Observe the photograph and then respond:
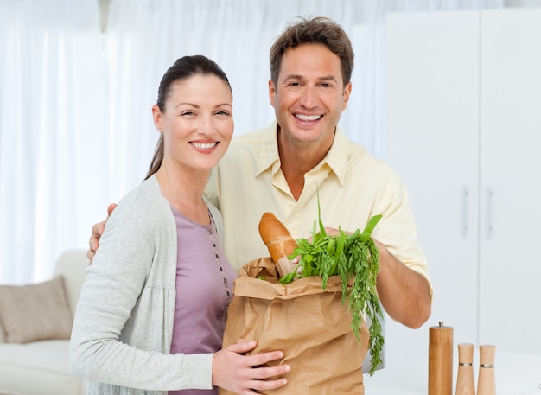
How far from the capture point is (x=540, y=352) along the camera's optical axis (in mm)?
3977

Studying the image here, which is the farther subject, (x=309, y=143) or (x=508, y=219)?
(x=508, y=219)

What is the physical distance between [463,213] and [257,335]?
8.97 ft

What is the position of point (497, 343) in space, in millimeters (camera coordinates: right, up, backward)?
(1124, -724, -4023)

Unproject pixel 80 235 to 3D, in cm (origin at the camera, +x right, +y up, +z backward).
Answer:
(-129, -26, -551)

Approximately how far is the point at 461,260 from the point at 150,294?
2.72m

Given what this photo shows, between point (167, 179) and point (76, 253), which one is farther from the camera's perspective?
point (76, 253)

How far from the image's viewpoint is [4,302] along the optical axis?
14.7 feet

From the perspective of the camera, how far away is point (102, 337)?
5.01 ft

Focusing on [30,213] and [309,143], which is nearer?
[309,143]

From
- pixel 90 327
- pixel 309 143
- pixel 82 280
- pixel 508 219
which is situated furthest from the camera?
pixel 82 280

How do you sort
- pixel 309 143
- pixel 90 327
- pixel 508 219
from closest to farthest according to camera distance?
pixel 90 327 → pixel 309 143 → pixel 508 219

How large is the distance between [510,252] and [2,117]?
338cm

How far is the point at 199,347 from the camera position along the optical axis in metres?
1.67

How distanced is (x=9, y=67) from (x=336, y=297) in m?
4.49

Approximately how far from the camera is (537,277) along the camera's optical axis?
13.0ft

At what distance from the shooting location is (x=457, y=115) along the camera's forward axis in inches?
160

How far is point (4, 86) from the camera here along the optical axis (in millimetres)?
5406

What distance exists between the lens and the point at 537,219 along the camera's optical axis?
156 inches

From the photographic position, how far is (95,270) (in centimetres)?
155

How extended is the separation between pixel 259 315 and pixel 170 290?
0.22 metres

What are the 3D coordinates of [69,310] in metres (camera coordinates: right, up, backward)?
(-1.17, -0.66, -4.71)

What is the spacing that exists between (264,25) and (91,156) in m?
1.47
